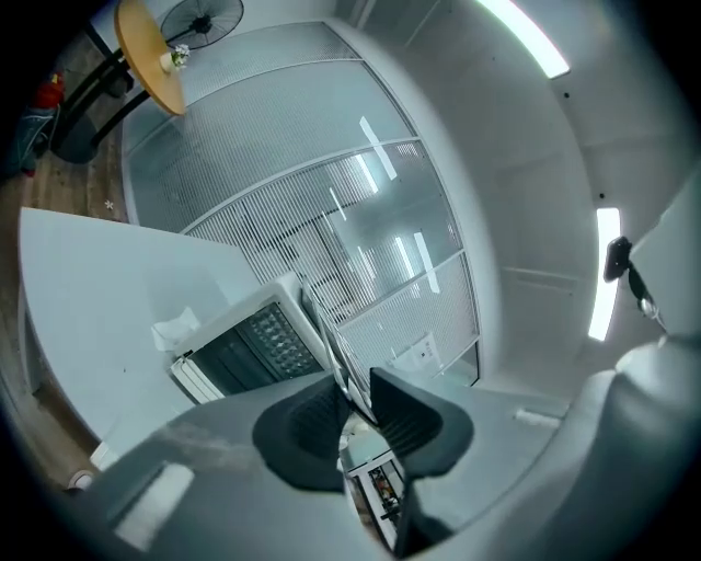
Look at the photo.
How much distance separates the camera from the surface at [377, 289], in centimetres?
The z-distance from the camera to the surface at [377, 289] is 115.9 centimetres.
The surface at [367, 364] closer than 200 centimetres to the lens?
Yes.
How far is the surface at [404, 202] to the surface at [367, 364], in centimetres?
The surface at [404, 202] and the surface at [367, 364] sit about 127.5 centimetres from each other.
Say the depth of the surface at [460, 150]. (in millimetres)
The depth of the surface at [460, 150] is 1210 millimetres.
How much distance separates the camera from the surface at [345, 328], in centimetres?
From the viewpoint of this photo, the surface at [345, 328] is 112.4 centimetres away.
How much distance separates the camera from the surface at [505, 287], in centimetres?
Seen from the camera, the surface at [505, 287] lies at a depth of 162.7 centimetres.
